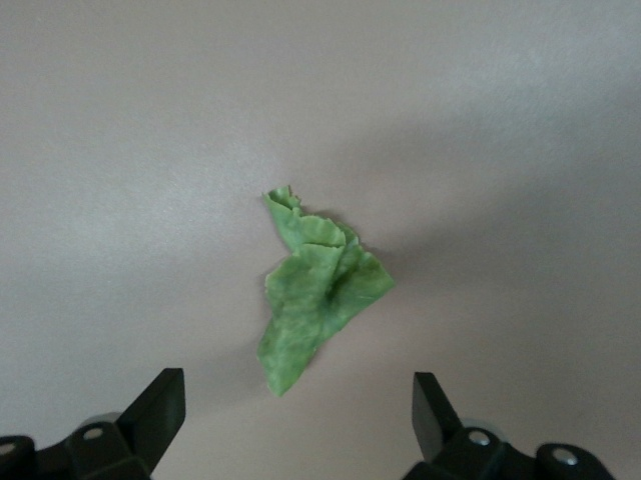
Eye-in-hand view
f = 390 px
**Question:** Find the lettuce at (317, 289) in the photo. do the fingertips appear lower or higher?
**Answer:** lower

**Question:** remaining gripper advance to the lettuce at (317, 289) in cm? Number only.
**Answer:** 8.3

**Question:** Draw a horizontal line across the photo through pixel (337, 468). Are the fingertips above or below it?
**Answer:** above

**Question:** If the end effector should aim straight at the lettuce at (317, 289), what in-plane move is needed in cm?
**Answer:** right: 0.7 / up: 2.7

